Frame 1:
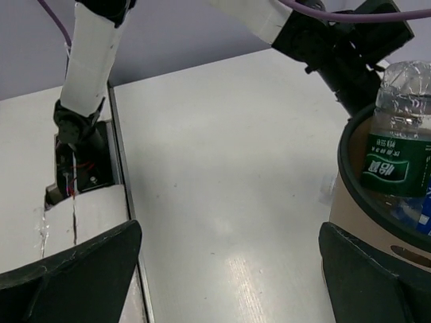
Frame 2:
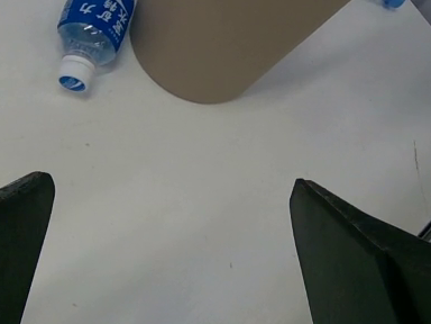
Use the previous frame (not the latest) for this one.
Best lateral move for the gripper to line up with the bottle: right.
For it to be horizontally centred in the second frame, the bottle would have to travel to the right.
